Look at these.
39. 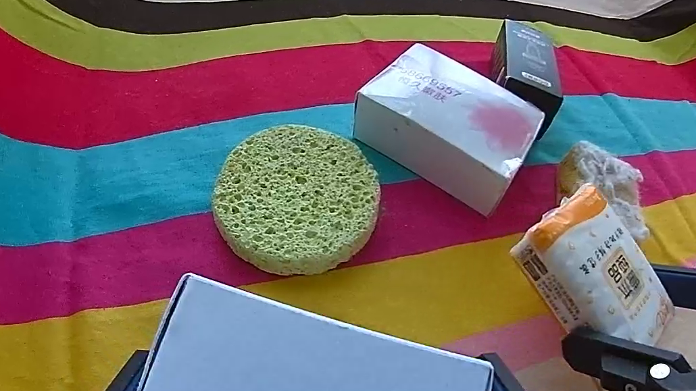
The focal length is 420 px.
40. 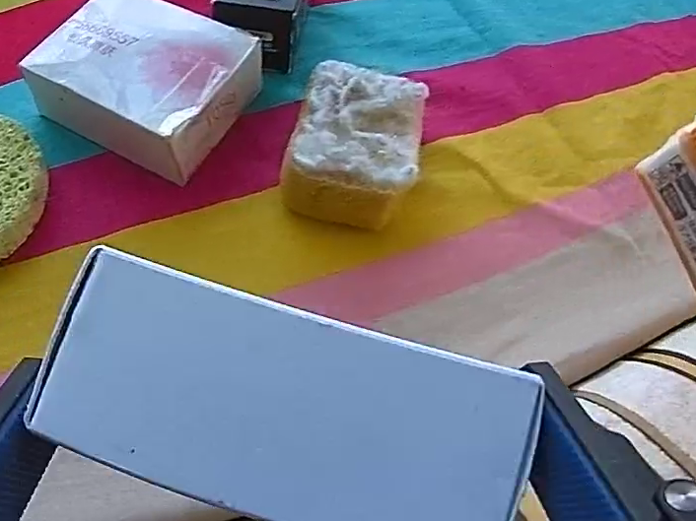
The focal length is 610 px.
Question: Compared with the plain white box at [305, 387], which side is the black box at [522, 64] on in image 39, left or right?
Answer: right

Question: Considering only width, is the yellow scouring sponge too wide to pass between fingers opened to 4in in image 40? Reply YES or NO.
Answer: NO

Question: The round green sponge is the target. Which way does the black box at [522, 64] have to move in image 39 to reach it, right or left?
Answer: left

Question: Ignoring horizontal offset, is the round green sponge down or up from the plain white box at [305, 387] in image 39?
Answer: up

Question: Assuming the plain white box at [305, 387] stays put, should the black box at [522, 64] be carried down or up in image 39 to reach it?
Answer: down

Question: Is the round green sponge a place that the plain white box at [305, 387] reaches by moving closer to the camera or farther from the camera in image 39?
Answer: farther

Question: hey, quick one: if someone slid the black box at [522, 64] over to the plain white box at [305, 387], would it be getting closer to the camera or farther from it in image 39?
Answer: closer

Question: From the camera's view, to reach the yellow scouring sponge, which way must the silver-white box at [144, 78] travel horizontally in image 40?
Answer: right

